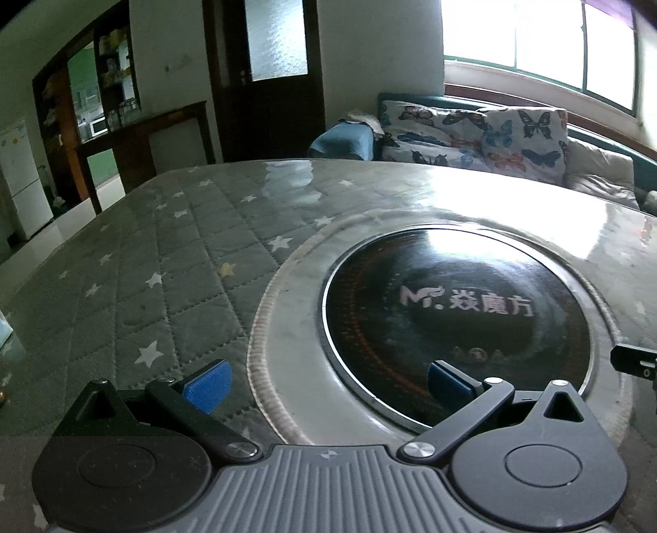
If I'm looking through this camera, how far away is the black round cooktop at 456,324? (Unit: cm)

It's 21.3 cm away.

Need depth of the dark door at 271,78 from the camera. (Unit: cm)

190.4 cm or so.

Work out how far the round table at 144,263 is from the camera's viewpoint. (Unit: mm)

299 mm.

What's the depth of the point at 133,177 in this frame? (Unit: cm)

Somewhere near 237.8 cm.

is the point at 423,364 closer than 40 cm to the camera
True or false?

true

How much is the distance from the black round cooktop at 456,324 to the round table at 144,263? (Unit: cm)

About 32.0 cm.

